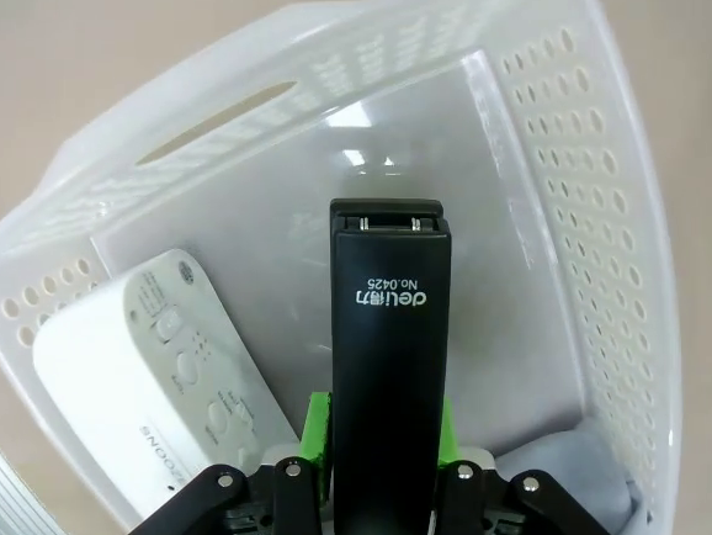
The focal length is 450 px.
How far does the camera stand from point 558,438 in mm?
190

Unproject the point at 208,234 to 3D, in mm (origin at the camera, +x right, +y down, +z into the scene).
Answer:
(-64, -15, 186)

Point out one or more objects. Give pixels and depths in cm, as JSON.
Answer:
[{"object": "black stapler", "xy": [388, 351], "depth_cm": 10.2}]

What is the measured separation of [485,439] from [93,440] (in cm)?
18.3

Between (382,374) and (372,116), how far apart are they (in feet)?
0.359

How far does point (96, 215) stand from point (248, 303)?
7.8 cm

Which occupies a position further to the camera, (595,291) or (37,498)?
(37,498)

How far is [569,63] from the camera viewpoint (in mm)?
106

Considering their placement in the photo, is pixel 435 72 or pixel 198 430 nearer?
pixel 198 430

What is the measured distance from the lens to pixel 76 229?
0.164m

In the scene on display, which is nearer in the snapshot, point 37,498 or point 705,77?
point 705,77

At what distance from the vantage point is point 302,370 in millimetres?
201

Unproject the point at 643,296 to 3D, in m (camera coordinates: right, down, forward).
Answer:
(0.093, 0.008, 0.122)

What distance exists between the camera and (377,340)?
102mm

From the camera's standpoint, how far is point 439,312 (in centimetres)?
10.2

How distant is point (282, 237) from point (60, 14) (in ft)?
0.543

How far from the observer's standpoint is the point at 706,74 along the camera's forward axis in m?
0.158

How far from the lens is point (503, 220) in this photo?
181 millimetres
